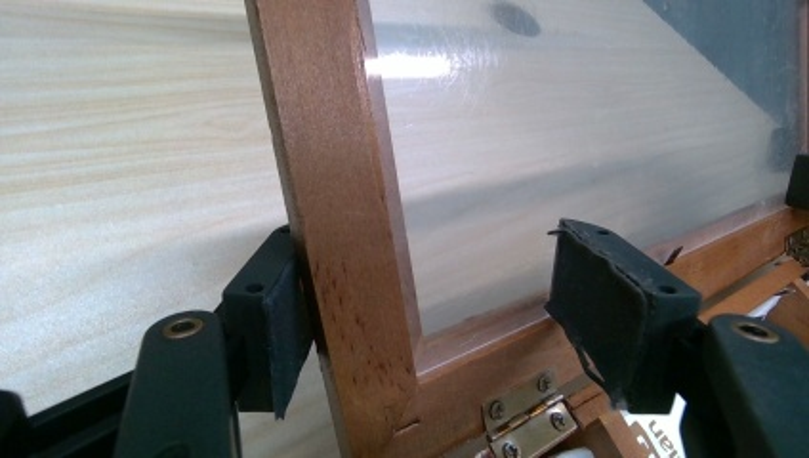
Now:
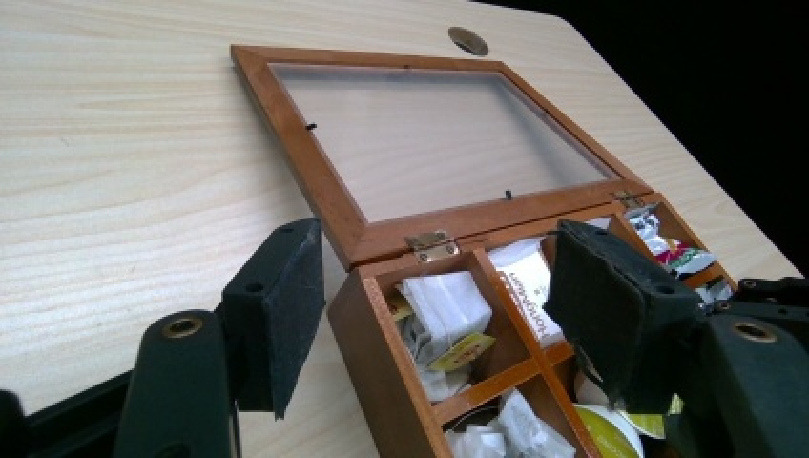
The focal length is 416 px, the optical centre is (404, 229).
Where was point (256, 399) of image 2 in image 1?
on the gripper
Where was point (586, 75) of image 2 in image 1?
[662, 54]
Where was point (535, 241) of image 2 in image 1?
hidden
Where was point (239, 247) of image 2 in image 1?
hidden
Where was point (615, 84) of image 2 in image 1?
[697, 64]
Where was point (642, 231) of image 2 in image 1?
out of view
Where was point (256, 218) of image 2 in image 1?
hidden
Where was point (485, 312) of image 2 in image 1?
out of view
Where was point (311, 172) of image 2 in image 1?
hidden
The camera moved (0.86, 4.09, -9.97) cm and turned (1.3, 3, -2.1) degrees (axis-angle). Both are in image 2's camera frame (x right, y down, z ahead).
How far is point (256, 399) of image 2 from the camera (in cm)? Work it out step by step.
Match in image 1: it moves with the camera, so can't triangulate
Depth by eye ≈ 7.3 cm
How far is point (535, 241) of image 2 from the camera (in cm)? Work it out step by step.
Match in image 1: hidden, so can't triangulate
Depth by eye ≈ 23.6 cm
